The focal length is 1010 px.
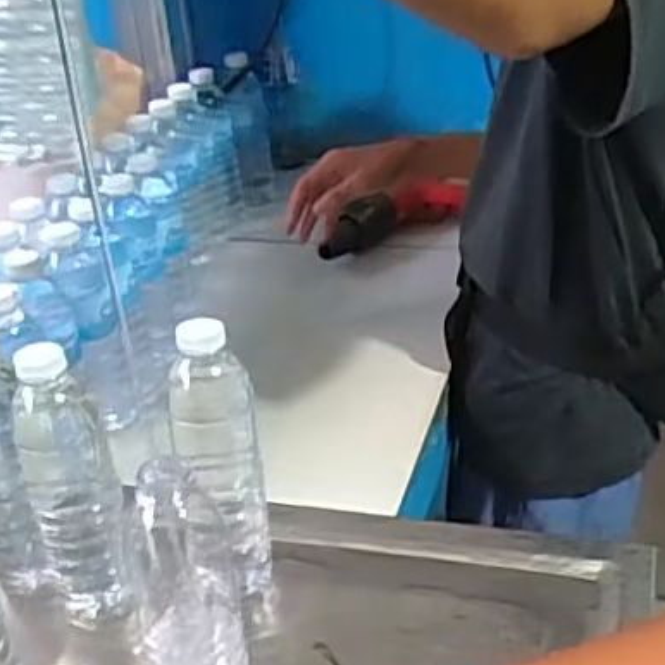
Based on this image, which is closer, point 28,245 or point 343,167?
point 28,245

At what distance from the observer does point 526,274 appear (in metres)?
0.87

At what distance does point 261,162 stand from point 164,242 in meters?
0.41

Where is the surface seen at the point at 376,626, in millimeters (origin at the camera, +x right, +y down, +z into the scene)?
(31, 207, 694)

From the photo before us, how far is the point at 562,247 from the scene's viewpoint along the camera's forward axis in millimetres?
854

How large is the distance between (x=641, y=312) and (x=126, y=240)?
1.660 ft

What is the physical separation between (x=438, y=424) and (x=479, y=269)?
0.519 ft

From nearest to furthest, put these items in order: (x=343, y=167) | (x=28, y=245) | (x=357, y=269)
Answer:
(x=28, y=245)
(x=343, y=167)
(x=357, y=269)

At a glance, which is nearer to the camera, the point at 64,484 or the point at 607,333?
the point at 64,484

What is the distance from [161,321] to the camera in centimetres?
107.5

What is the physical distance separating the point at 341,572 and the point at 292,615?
5.8cm

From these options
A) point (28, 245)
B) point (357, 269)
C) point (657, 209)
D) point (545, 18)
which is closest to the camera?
point (545, 18)

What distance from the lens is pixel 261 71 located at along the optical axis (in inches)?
59.38

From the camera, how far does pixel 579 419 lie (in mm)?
971

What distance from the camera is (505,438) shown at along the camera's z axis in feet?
3.20

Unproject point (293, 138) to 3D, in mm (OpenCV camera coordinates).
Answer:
(-62, -302, 1650)

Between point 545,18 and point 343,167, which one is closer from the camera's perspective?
point 545,18

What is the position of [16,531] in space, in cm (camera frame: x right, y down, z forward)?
(-22.8, 14.3, 71.3)

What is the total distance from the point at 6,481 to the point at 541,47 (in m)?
0.44

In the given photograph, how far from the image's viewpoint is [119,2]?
4.491 ft

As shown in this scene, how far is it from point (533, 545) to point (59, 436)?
35.0 cm

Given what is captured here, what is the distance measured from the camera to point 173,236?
1.10 metres

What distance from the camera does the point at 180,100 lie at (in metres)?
1.29
